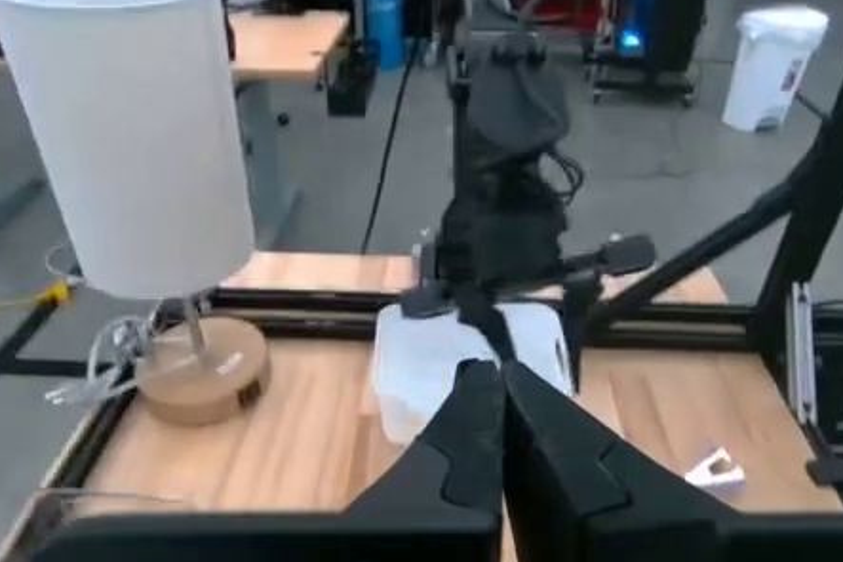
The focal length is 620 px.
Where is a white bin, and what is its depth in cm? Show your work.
Location: (781, 31)
Endpoints: (765, 126), (786, 6)
Size in the image = sqrt((786 - 765)^2 + (126 - 6)^2) = 122 px
Real size ≈ 64.6 cm
Distance = focal length * real size / size in the image = 620 * 64.6 / 122 = 328.3 cm
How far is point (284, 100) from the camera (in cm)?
376.8
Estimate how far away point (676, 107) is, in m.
3.90
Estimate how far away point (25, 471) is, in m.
1.58
